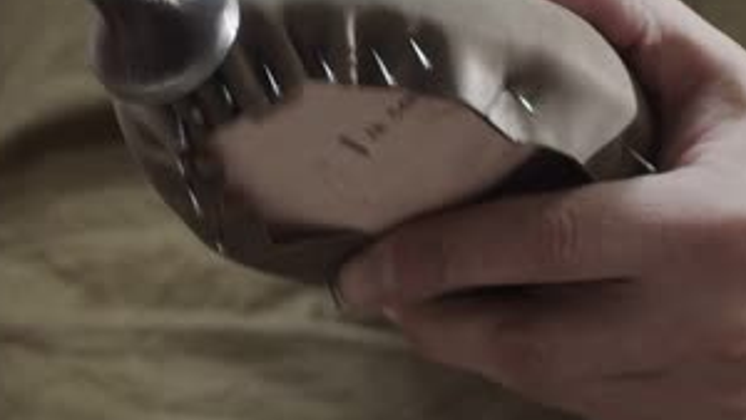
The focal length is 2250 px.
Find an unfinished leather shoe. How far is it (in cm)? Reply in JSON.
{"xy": [381, 75], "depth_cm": 53.1}
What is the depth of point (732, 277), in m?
0.584
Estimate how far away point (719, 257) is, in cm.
58.0
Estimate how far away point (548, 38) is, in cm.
55.5
